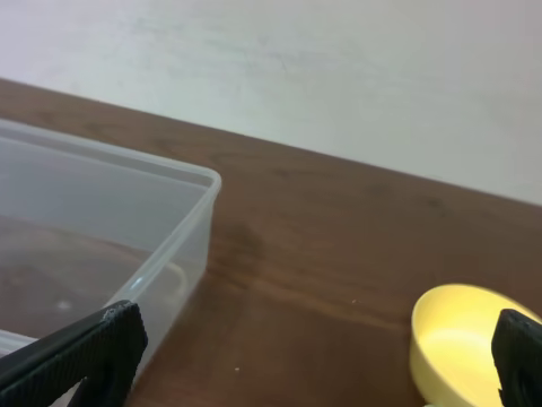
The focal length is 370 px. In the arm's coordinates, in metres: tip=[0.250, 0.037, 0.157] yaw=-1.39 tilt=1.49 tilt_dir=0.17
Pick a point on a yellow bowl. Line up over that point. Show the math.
Yellow bowl: pixel (457, 309)
Where the gripper would land: below the picture
Gap right in the picture ≈ 0.142 m
Gap up in the picture ≈ 0.166 m
Picture right, in the arm's axes = (cos(yaw), sin(yaw)) = (cos(-1.39), sin(-1.39)) = (0.180, -0.984)
Picture up, in the arm's axes = (-sin(yaw), cos(yaw)) = (0.984, 0.180)
Move = gap right × picture right + gap up × picture up = 0.142 × (0.180, -0.984) + 0.166 × (0.984, 0.180) = (0.189, -0.110) m
New position = tip + move = (0.250, 0.037) + (0.189, -0.110) = (0.439, -0.073) m
Length of the move = √(0.189² + (-0.110)²) = 0.219 m
Lined up before the move (within 0.02 m)? 0.219 ≥ 0.02, so no
